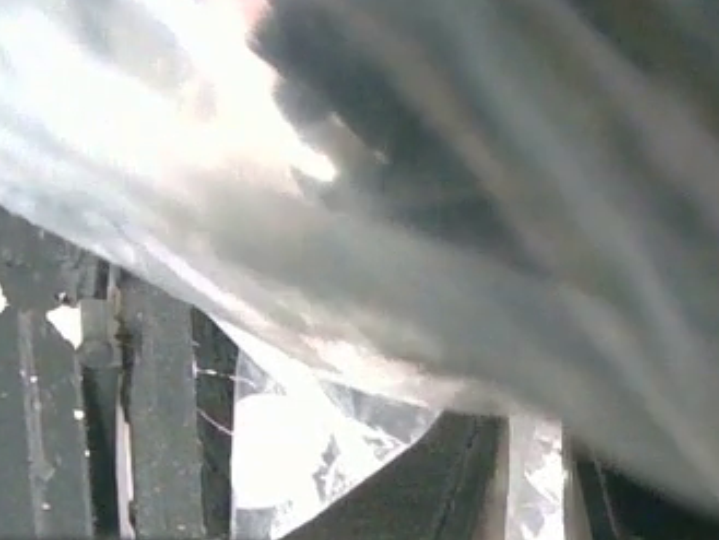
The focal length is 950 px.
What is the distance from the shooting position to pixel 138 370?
25.4 centimetres

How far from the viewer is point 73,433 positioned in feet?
0.884

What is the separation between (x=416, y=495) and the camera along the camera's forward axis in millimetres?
93

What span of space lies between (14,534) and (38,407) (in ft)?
0.138

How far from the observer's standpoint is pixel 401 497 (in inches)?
3.65

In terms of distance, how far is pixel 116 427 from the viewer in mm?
263

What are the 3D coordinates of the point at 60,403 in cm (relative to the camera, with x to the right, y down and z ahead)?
(-7.7, 3.5, 26.9)

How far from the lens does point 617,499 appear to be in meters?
0.088

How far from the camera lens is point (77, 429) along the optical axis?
0.268 m

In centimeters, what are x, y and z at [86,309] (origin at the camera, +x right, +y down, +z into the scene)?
(-6.7, 1.0, 25.8)

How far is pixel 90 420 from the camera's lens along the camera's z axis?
0.874 feet
